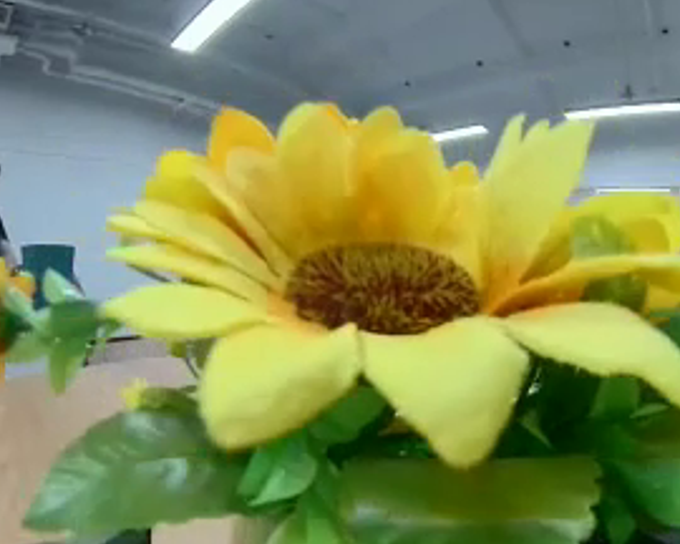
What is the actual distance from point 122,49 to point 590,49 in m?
4.84

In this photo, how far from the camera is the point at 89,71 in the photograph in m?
3.07

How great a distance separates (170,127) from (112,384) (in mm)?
4322

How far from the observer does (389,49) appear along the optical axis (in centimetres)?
431.1

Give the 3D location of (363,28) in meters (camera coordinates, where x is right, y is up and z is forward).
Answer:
(0.207, 2.693, 3.974)

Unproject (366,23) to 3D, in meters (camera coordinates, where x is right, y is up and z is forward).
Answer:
(0.227, 2.705, 3.894)

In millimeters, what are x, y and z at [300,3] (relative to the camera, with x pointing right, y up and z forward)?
(-437, 2715, 3585)

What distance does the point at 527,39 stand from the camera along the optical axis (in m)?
3.75

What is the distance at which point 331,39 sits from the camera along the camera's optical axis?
4.16m

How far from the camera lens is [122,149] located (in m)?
3.71

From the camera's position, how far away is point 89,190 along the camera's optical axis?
347.7cm

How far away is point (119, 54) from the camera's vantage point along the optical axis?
3.32 m

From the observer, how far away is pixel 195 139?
14.053 feet

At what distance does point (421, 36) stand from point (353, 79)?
1209 millimetres

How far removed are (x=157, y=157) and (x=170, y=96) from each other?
646 millimetres

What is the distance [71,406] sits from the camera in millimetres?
355
